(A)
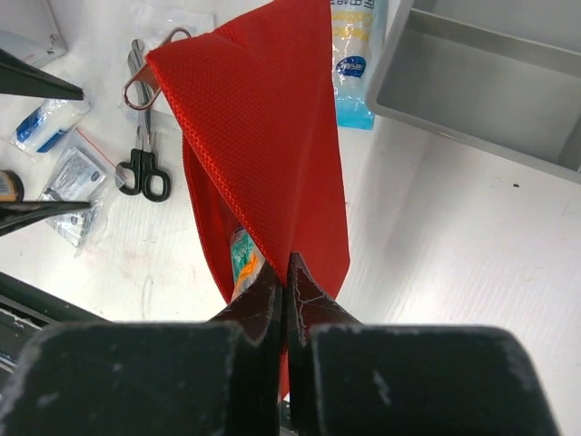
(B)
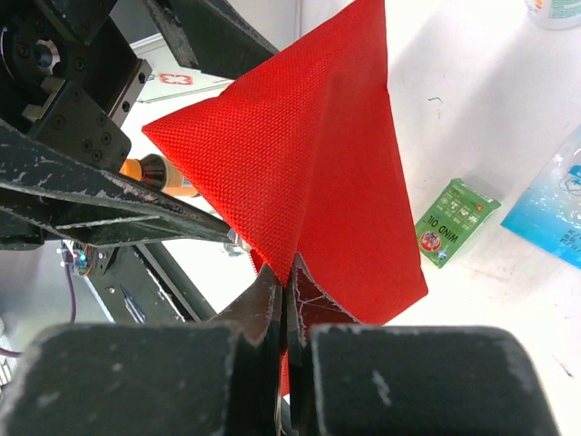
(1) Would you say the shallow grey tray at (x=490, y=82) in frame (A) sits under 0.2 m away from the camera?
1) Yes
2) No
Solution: 2
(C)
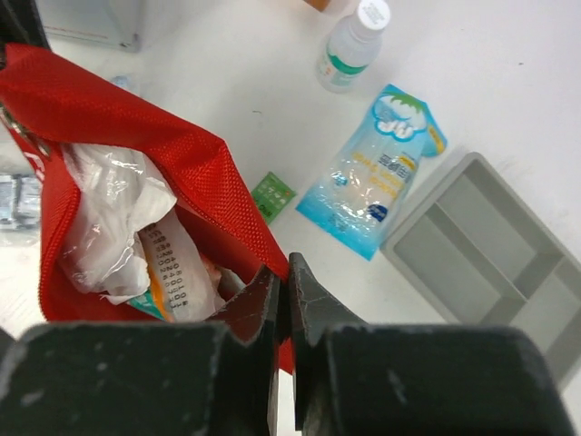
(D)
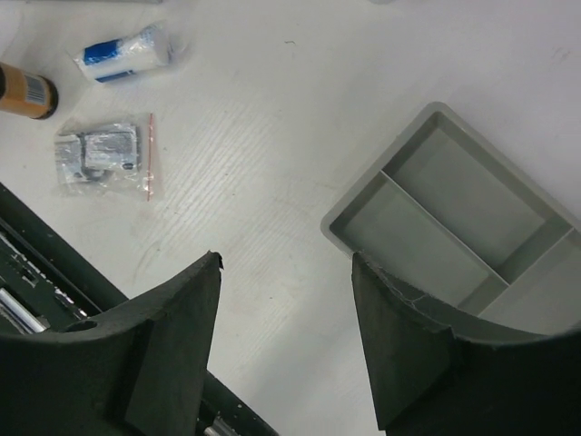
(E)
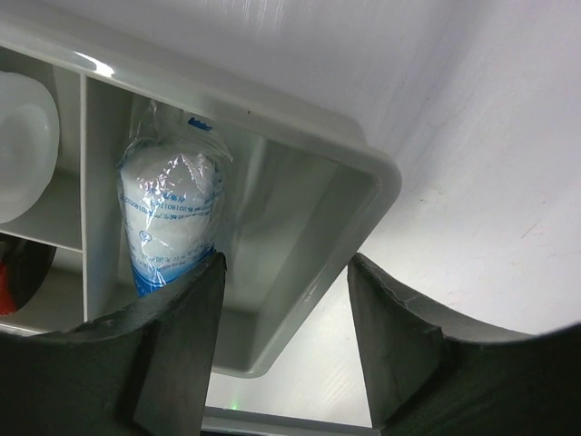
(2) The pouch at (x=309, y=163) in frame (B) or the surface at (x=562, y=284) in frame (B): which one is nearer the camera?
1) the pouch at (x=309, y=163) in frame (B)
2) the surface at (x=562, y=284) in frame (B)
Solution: 1
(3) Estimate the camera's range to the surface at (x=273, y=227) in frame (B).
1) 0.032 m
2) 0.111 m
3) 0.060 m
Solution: 2
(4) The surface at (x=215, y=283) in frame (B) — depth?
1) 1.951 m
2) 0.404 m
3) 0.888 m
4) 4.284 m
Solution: 2
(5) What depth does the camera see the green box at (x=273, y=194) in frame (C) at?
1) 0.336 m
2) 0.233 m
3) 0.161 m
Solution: 1
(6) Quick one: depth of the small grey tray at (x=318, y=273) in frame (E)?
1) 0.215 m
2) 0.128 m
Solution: 2
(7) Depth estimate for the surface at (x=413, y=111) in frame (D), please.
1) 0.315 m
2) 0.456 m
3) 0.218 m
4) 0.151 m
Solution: 1
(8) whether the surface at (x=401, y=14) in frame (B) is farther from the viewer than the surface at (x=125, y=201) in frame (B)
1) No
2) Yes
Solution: 2
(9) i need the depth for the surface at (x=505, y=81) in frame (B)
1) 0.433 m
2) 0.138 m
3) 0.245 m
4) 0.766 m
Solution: 3
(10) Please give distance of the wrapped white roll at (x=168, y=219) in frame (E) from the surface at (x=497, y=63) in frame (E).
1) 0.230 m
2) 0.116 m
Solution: 2
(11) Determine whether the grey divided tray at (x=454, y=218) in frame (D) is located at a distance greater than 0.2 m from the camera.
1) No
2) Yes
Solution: 2
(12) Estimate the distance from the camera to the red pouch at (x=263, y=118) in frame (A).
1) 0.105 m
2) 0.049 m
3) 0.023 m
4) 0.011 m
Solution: 1
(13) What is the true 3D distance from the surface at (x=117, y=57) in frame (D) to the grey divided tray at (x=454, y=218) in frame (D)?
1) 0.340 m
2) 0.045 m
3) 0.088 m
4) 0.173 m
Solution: 1
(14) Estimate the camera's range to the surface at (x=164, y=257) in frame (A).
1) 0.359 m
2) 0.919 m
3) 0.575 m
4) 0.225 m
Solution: 1
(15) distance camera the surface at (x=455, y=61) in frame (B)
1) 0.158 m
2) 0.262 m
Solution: 2
